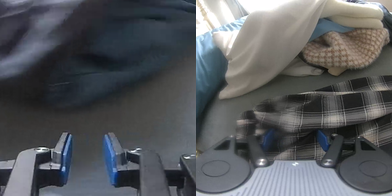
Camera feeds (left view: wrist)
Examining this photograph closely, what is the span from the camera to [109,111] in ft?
0.853

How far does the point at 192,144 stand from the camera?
21.4 centimetres

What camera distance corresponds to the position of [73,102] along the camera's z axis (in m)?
0.263

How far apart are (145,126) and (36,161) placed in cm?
16.3

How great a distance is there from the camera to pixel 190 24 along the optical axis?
0.289 meters

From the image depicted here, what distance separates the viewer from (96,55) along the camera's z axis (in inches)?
10.12

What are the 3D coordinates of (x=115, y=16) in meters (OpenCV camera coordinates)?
(0.019, -0.087, 0.254)

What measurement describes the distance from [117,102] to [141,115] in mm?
31

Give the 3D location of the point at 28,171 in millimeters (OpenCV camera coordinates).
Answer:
(-25, 26, 83)

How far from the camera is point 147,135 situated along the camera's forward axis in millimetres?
233

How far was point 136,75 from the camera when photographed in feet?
0.863

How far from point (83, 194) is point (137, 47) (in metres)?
0.164

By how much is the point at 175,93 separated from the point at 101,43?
0.313 feet

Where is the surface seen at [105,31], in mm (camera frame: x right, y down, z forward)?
(8, -70, 254)

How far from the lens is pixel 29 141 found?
256mm

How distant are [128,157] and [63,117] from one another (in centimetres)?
16.9

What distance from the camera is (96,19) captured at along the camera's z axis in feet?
0.798

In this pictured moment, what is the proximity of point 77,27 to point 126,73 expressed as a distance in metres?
0.071
